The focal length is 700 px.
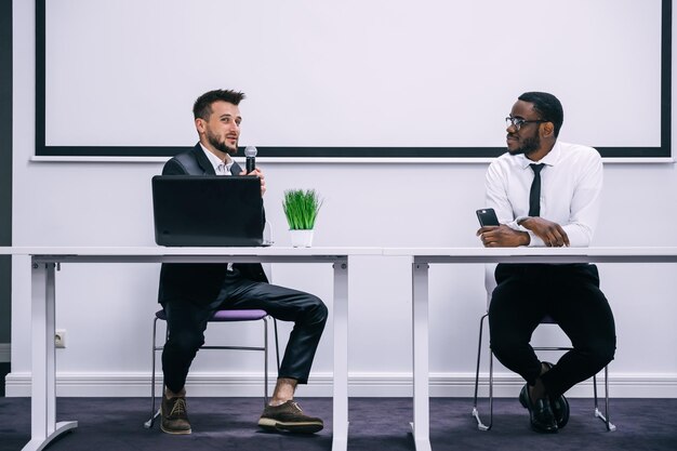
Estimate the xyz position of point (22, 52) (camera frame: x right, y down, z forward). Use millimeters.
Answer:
(-1572, -860, 3455)

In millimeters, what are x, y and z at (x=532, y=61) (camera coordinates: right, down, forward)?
(971, -822, 3477)

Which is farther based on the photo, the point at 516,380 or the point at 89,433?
the point at 516,380

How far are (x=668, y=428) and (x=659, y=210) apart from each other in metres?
1.15

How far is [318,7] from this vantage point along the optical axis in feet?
11.4

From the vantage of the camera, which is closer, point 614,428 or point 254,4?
point 614,428

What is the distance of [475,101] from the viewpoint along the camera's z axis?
137 inches

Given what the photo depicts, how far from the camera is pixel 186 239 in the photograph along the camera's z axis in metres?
2.32

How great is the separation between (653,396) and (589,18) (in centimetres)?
191

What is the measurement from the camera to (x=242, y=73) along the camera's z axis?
11.4 feet

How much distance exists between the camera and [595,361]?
2.65 meters

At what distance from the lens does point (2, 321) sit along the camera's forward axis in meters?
4.25

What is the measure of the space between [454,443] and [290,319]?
783 mm

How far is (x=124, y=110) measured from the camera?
11.4ft

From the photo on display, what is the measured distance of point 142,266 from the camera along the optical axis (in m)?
3.50

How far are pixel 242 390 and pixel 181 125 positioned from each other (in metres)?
1.36

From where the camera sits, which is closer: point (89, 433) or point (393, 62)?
point (89, 433)

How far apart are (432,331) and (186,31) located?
6.35 feet

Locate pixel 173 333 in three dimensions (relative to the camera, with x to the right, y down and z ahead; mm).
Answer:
(-624, 409, 2633)

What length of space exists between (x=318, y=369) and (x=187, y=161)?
50.0 inches

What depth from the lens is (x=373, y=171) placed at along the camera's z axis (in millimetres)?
3488
